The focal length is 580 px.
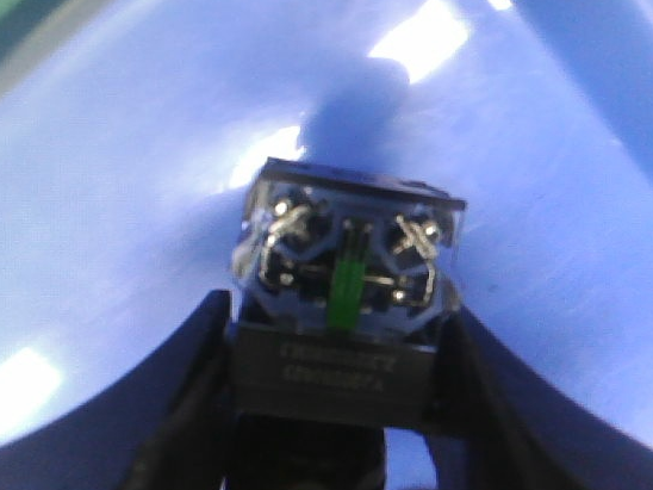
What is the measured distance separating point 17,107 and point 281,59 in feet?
0.238

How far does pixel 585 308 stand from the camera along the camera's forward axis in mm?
163

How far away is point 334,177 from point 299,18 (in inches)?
2.42

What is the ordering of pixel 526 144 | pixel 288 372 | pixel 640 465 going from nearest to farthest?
pixel 640 465 < pixel 288 372 < pixel 526 144

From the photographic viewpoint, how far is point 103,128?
0.158 m

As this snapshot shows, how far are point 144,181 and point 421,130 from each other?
77mm

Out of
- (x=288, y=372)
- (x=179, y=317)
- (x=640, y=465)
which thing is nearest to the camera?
(x=640, y=465)

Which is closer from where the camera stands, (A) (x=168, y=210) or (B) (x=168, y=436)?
(B) (x=168, y=436)

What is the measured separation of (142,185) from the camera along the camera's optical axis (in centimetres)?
16.2

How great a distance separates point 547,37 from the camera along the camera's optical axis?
0.466ft

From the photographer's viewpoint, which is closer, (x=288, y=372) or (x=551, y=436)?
(x=551, y=436)

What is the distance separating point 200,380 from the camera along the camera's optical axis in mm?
89

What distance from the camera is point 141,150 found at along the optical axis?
15.9 cm

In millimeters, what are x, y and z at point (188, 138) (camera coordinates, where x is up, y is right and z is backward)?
(29, -37, -158)

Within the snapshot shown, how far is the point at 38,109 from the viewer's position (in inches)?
6.20

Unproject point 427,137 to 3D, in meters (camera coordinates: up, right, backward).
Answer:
(0.028, 0.027, -0.153)

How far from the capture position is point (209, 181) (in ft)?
0.527

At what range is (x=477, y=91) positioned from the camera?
0.149 meters

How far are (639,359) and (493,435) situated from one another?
108 mm

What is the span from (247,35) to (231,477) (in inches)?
4.10

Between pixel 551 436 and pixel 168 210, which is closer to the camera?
pixel 551 436

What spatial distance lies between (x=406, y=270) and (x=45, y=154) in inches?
4.37

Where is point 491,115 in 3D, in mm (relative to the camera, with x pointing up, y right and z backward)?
(34, 43, -150)
